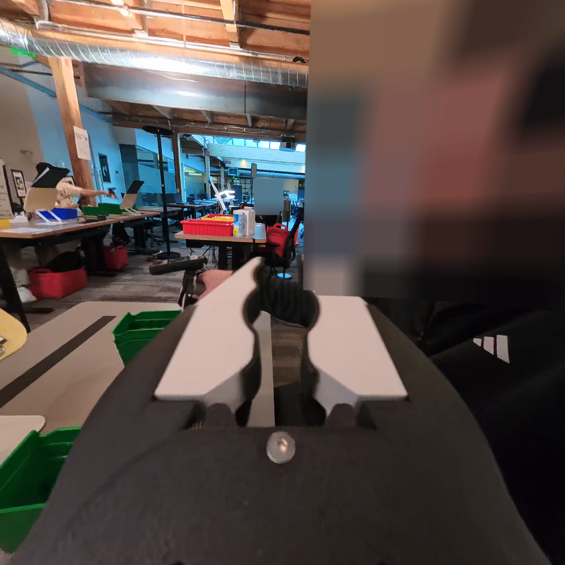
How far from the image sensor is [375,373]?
68 millimetres

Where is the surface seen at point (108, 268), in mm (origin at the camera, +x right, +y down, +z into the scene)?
(-2449, -200, 3330)

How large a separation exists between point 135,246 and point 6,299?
91.85 inches

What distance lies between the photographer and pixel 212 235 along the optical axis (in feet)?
6.555

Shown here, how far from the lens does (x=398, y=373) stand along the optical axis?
0.068 meters

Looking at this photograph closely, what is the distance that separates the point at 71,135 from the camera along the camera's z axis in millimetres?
3571

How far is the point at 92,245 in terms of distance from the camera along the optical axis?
3029 mm

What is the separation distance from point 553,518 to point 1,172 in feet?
7.455

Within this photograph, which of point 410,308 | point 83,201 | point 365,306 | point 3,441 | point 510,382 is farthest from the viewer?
point 83,201

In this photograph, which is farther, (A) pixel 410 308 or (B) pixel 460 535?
(A) pixel 410 308

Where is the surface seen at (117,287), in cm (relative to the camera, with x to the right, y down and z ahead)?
(-191.7, 6.3, 275.1)

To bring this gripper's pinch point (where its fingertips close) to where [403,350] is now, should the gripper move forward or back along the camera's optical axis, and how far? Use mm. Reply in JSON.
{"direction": "back", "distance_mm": 77}

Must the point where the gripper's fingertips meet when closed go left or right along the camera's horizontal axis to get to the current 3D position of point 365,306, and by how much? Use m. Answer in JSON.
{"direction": "right", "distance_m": 0.032}

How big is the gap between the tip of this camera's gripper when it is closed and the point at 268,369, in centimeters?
56.4

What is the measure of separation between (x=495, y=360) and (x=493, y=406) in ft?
0.148

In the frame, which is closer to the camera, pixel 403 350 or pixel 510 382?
pixel 403 350

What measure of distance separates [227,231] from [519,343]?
1.959 meters

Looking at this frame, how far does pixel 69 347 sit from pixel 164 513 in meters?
0.894

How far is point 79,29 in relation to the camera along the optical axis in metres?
3.062

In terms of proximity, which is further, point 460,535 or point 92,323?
point 92,323

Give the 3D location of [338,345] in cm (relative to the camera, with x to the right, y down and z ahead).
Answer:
(1.8, 2.0, 7.6)

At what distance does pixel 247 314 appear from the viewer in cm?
9.4

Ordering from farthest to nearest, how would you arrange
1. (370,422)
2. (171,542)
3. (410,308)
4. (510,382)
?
(410,308)
(510,382)
(370,422)
(171,542)

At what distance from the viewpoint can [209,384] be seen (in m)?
0.065

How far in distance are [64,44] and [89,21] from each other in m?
0.600

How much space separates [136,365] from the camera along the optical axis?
0.232 ft

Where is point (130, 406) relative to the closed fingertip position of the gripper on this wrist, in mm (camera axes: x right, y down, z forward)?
(-39, 47, -91)
